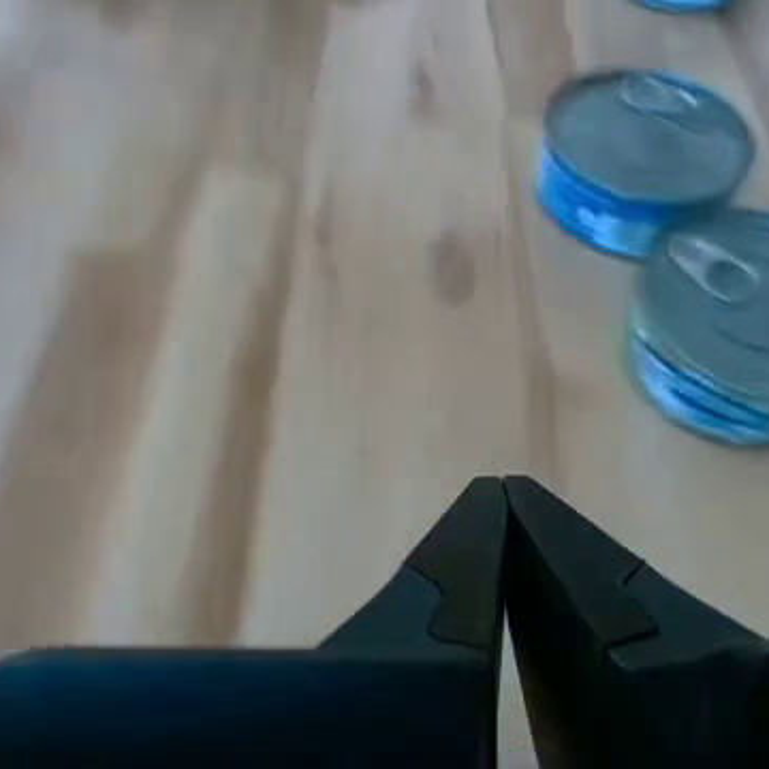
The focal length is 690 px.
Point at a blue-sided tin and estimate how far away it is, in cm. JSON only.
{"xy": [646, 152], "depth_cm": 27.5}
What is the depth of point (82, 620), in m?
0.20
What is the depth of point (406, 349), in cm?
25.3
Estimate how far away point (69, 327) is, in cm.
25.2
